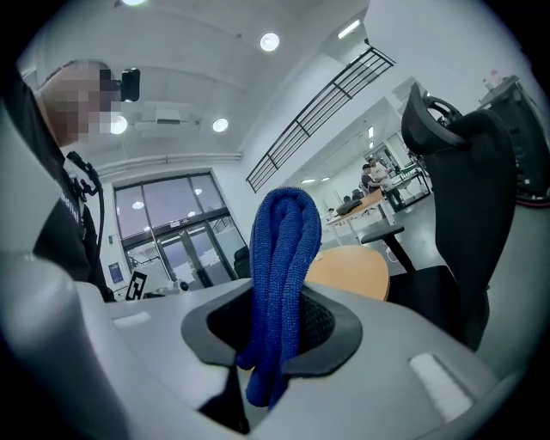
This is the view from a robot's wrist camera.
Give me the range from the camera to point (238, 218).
466 centimetres
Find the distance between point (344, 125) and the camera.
262 centimetres
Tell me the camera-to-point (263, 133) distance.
438 centimetres
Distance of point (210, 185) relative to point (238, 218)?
177 centimetres
